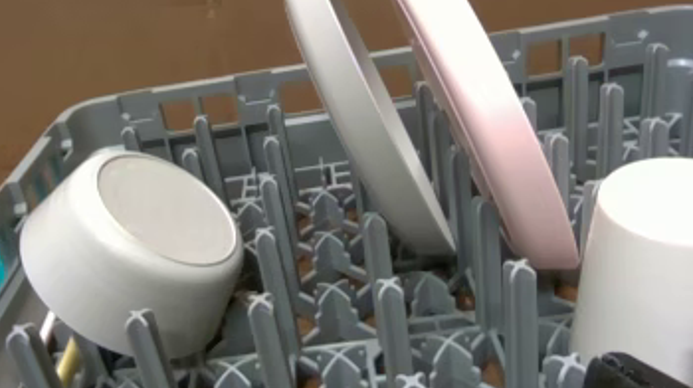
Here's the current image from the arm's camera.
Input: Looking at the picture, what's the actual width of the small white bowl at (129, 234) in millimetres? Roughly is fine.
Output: 107 millimetres
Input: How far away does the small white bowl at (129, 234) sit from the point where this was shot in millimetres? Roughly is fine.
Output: 297 millimetres
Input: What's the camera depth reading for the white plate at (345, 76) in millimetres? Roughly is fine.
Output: 275 millimetres
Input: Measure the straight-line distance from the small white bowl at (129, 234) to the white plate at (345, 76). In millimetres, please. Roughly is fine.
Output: 122 millimetres
